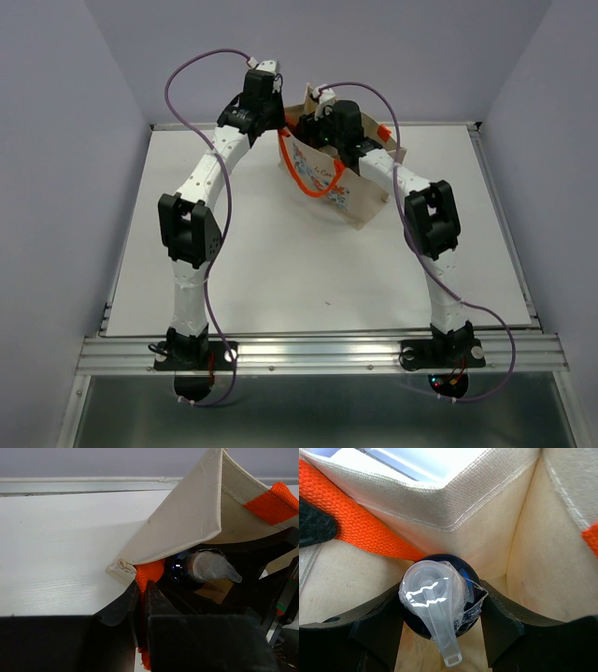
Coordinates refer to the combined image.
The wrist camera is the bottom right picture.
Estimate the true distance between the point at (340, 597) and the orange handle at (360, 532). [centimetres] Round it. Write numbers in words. four centimetres
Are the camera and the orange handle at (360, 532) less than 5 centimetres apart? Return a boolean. false
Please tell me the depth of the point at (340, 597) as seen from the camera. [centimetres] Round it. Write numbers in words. eleven centimetres
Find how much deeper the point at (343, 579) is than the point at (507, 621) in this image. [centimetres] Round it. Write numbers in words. four centimetres
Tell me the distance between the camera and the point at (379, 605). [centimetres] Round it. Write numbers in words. ten centimetres
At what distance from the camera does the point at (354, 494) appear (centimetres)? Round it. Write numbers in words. ten centimetres
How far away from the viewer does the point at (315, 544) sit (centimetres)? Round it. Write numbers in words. ten centimetres
